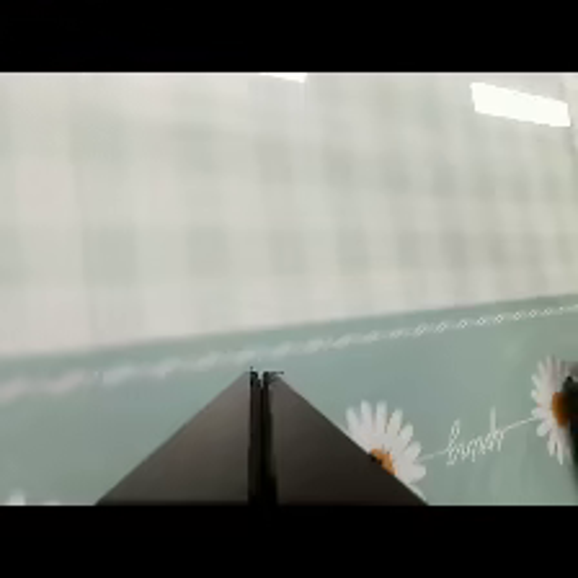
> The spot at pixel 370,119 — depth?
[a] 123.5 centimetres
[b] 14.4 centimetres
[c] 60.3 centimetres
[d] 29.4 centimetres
c
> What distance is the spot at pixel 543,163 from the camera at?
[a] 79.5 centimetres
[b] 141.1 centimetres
a
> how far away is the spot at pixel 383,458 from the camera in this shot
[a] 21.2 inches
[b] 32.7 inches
a
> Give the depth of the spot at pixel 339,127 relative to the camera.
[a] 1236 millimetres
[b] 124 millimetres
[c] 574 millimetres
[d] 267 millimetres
c
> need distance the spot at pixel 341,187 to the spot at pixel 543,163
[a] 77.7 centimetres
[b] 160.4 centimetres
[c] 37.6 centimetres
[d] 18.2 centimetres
c
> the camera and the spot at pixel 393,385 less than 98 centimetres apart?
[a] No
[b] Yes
b
